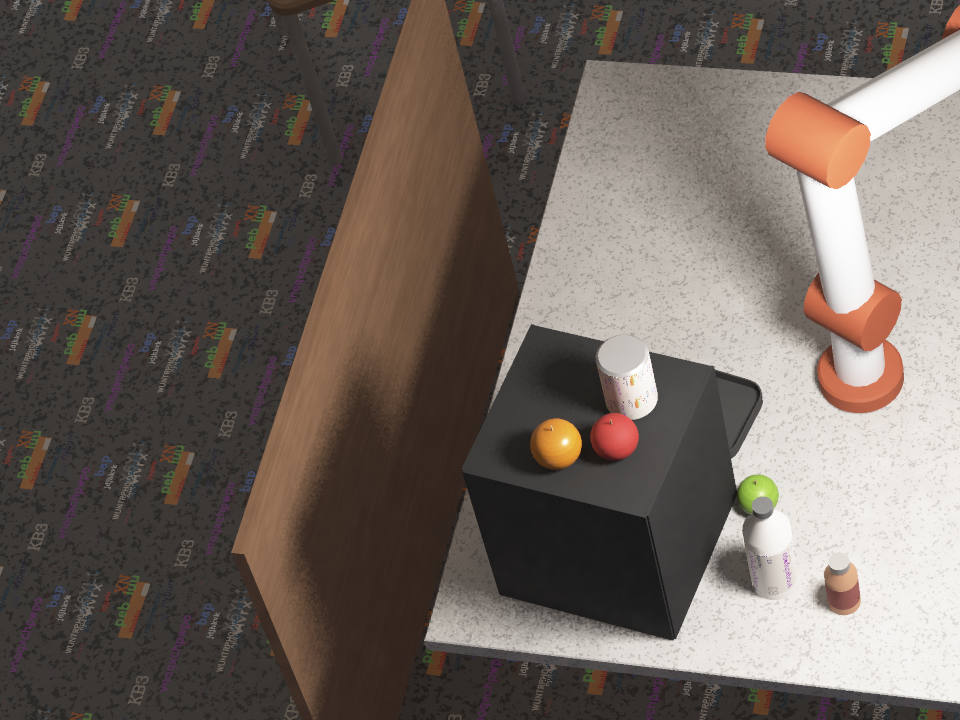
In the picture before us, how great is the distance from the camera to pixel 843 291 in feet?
14.794

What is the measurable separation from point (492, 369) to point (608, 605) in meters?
1.245

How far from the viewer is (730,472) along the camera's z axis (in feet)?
15.112

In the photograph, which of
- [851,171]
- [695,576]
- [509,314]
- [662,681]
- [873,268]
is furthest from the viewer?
[509,314]

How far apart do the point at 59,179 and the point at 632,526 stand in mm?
2239

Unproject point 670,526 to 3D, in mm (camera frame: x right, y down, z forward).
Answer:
(268, 234, 4385)

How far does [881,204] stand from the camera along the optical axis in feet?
16.235

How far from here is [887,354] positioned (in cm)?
472.9

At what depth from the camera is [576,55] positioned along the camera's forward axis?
6.167m

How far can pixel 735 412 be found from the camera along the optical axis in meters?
4.752

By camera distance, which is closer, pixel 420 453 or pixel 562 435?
pixel 562 435

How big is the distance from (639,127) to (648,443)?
0.925 metres

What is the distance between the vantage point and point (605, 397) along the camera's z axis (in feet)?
14.326

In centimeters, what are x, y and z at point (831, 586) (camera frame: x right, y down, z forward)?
(50.2, 32.3, 445.7)

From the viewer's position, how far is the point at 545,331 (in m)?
4.499

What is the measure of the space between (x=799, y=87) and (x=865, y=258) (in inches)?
28.11

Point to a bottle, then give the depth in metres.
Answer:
[842, 585], 4.449 metres

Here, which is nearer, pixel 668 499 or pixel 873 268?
pixel 668 499
